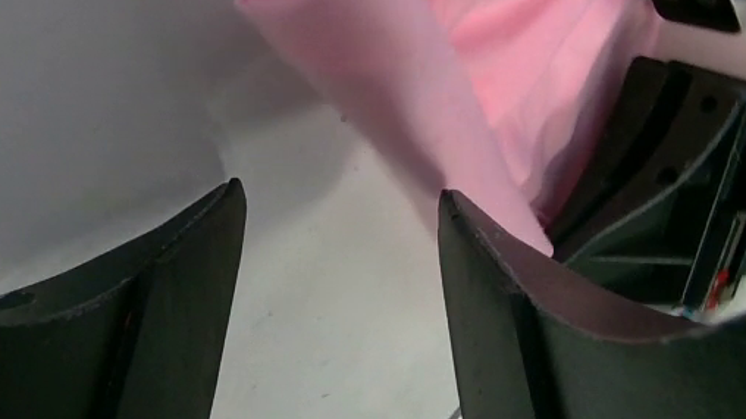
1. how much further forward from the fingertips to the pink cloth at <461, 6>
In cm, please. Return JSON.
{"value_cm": 5.3}
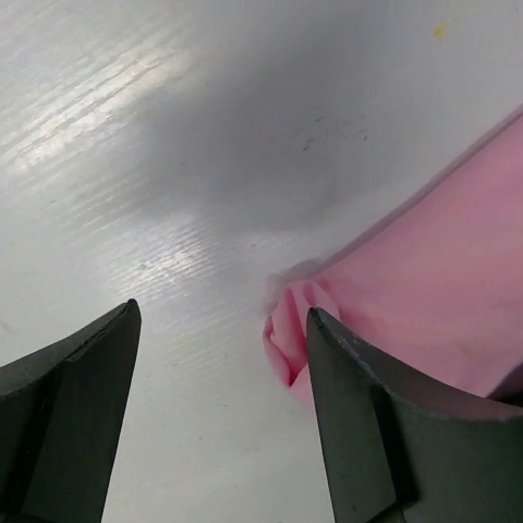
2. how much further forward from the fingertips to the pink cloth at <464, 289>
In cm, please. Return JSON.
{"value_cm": 4.0}
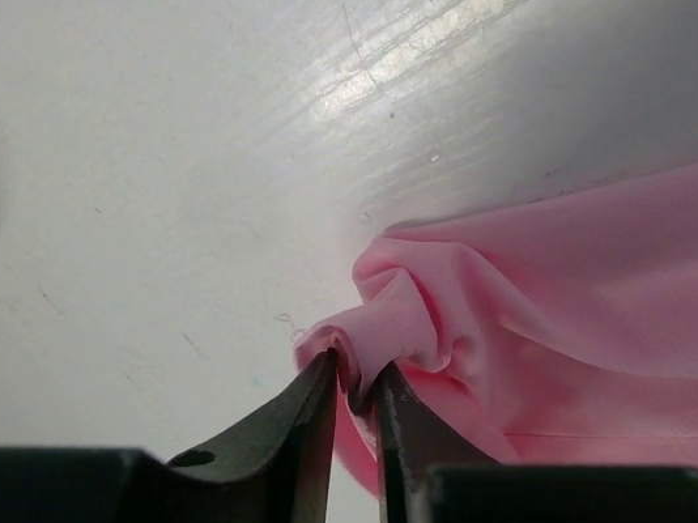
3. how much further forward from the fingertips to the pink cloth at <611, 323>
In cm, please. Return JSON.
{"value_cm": 0.8}
